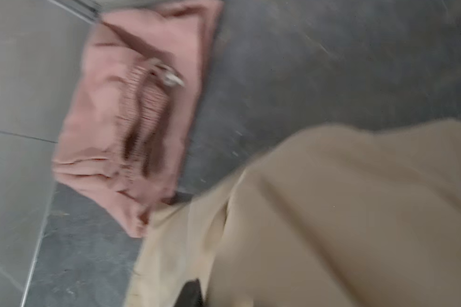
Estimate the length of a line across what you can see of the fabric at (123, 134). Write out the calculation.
True size ≈ 32.5 cm
Endpoints: (105, 208), (157, 6)
Size in pixels = √((157 − 105)² + (208 − 6)²) = 209 px
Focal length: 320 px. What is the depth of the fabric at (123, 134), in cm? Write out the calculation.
Distance = focal length × true size ÷ size in pixels = 320 × 32.5 ÷ 209 = 49.8 cm
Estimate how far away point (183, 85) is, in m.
0.484
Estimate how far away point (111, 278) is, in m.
0.484
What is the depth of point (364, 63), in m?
0.352
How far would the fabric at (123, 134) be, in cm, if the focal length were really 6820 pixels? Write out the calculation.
Distance = focal length × true size ÷ size in pixels = 6820 × 32.5 ÷ 209 = 1060.5 cm
